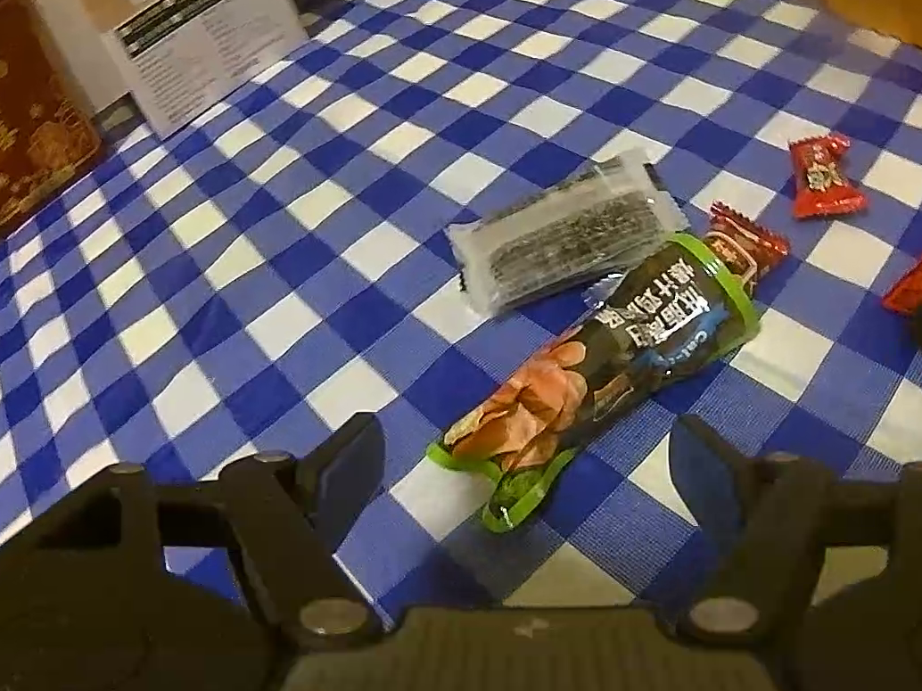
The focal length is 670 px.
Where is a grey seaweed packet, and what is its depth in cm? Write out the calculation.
Pixel: (565, 231)
Opposite edges: (461, 281), (667, 190)
Size in pixels = sqrt((667 - 461)^2 + (281 - 190)^2) = 225 px
True size ≈ 8.7 cm
Depth = focal length * true size / size in pixels = 670 * 8.7 / 225 = 25.9 cm
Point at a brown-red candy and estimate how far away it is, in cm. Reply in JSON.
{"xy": [744, 244], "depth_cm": 23.5}
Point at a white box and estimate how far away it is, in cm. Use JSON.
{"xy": [191, 4], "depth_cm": 38.3}
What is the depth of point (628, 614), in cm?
6.1
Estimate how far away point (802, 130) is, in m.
0.292
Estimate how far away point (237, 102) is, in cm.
41.4
